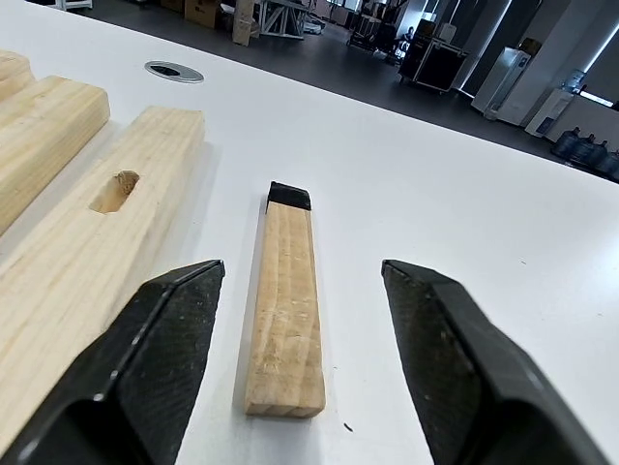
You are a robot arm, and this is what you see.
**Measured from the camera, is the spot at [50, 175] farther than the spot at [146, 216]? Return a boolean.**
True

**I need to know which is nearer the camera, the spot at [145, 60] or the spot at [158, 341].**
spot at [158, 341]

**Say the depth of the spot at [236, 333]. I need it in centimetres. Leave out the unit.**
11.9

